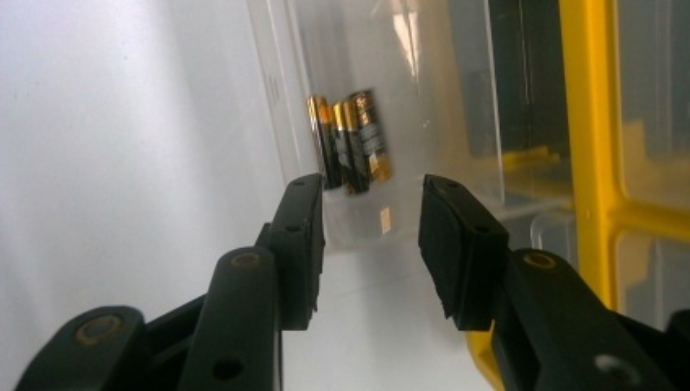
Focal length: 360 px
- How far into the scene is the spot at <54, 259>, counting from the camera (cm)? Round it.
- 20 cm
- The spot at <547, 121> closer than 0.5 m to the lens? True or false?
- true
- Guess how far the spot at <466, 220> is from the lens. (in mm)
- 81 mm
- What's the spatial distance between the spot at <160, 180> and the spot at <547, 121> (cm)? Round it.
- 24 cm
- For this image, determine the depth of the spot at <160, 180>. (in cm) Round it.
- 21 cm
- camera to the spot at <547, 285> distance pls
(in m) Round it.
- 0.06 m
